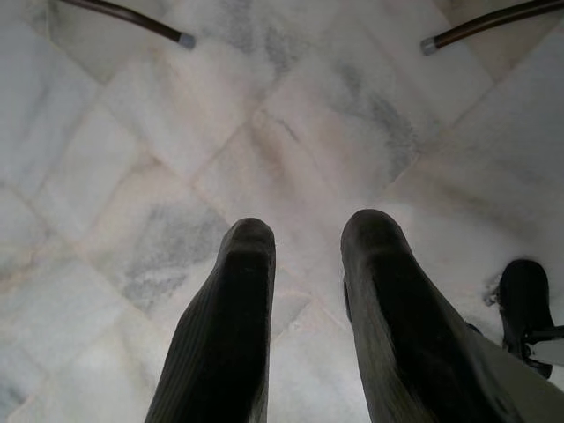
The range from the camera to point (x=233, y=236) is 9 cm.
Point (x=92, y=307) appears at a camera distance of 70 cm.
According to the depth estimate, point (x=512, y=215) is 60 cm from the camera.
